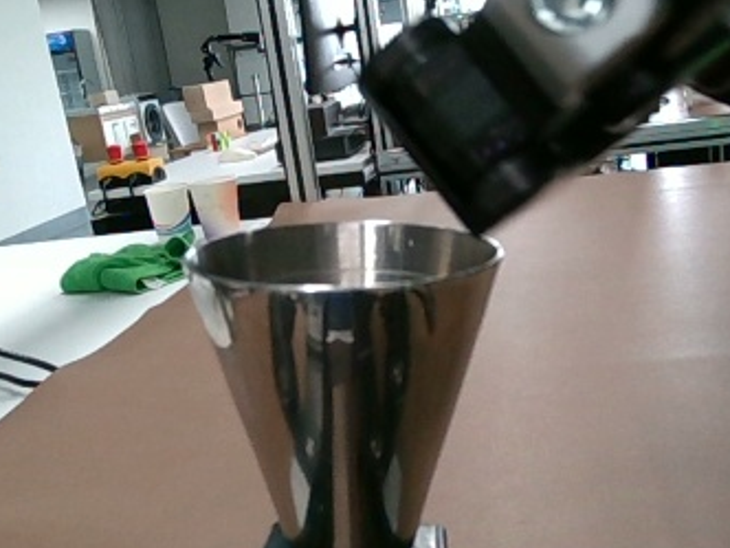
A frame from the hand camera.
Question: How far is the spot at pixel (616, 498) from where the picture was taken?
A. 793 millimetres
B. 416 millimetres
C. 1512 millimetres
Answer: B. 416 millimetres

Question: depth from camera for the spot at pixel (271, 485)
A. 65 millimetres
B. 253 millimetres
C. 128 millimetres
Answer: C. 128 millimetres

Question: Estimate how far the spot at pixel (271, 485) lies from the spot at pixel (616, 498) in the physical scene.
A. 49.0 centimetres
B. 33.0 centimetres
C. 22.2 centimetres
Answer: B. 33.0 centimetres

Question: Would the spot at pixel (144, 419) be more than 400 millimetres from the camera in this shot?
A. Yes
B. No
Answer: A. Yes

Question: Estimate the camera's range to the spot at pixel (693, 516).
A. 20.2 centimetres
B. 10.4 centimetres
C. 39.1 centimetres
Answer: C. 39.1 centimetres

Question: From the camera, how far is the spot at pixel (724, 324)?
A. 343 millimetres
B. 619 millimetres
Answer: B. 619 millimetres

